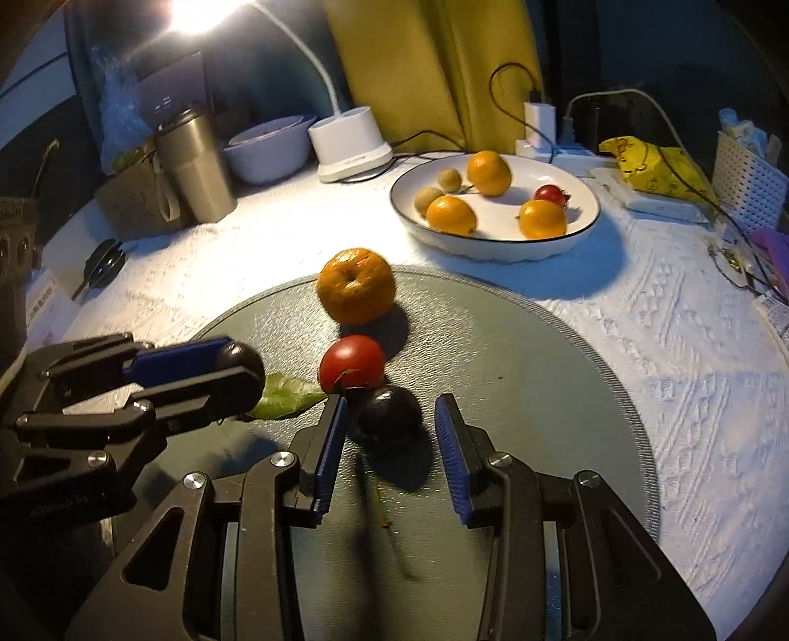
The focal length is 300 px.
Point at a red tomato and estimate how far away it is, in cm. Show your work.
Pixel: (354, 361)
Edges: (319, 366), (385, 358)
Size in the image = √((385 - 319)² + (366 - 358)²) = 66 px
Real size ≈ 3.1 cm
Depth = focal length · real size / size in the image = 300 · 3.1 / 66 = 14.1 cm
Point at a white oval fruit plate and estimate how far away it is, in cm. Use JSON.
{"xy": [497, 219], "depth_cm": 22.9}
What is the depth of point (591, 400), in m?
0.120
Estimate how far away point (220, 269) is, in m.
0.260
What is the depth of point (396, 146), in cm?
38.8
